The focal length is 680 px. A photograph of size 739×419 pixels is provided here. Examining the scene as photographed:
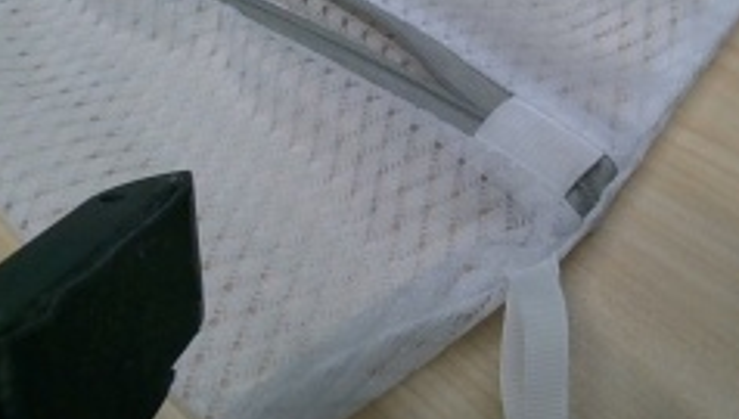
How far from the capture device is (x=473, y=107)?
159 mm

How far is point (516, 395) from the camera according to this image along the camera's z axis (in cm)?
12.5

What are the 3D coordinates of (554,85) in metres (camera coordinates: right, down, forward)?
(0.045, -0.030, 0.158)

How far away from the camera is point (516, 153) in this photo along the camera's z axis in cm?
15.0

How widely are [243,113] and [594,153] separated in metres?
0.084

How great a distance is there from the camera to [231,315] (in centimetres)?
14.2

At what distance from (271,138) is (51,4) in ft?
0.272

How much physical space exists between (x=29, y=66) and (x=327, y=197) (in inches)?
3.58

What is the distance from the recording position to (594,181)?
0.142 meters

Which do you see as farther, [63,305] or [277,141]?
[277,141]

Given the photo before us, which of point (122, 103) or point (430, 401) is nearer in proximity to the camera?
point (430, 401)

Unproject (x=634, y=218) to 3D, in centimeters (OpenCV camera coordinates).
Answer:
(5.7, 0.2, 13.9)

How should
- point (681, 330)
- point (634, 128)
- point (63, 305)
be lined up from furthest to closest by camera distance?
point (634, 128) → point (681, 330) → point (63, 305)

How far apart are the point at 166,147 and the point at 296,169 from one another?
3.3cm

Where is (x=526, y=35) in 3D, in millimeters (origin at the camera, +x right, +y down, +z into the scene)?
(40, -45, 167)

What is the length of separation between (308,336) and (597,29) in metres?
0.104

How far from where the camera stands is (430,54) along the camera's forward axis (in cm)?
16.9

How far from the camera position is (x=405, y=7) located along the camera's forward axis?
0.584ft

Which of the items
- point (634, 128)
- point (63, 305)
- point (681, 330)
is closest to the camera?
point (63, 305)

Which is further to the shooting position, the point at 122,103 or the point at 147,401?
the point at 122,103

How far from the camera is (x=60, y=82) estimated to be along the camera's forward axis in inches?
7.04

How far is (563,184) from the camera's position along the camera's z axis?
14.4 centimetres

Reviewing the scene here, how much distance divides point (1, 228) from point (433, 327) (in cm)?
9.8
